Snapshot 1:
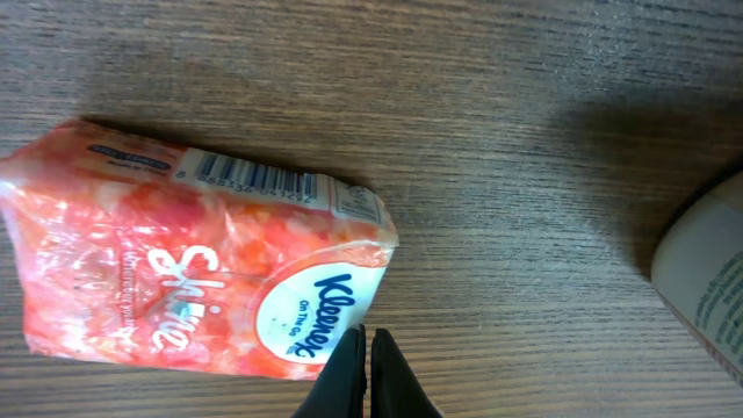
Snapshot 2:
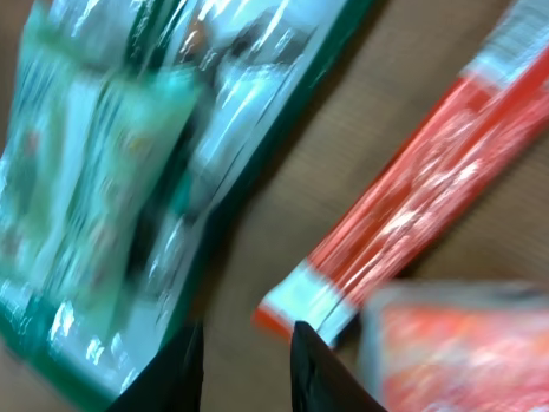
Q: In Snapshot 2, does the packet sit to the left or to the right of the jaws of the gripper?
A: right
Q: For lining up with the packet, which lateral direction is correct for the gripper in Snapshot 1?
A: left
